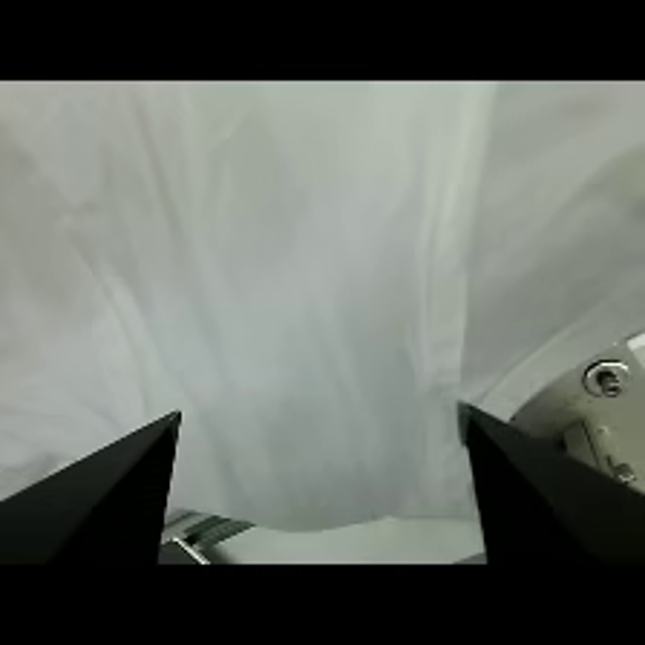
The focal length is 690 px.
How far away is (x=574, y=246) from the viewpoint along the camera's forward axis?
0.296m

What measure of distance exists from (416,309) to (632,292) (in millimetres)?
93

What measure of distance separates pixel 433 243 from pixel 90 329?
175 millimetres

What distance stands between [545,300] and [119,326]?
0.204 meters

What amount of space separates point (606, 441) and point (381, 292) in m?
0.128

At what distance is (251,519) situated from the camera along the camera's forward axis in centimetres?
40.1

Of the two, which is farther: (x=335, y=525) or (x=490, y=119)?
(x=335, y=525)

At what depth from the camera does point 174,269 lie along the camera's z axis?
326 mm

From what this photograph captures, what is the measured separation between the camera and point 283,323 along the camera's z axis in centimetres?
33.2

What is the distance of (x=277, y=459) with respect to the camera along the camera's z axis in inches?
14.70

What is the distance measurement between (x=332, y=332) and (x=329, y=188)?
0.233 ft

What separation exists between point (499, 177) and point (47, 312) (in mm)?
225

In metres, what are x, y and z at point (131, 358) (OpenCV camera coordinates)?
(-0.087, 0.013, 0.356)

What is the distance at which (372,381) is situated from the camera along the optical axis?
0.341 metres

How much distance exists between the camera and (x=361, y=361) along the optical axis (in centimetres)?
33.7

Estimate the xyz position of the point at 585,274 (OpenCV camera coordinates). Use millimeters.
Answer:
(124, -25, 301)

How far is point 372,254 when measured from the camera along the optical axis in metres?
0.309

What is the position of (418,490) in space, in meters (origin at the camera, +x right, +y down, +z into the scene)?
(0.064, 0.085, 0.371)

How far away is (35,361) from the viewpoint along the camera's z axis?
36.5 centimetres
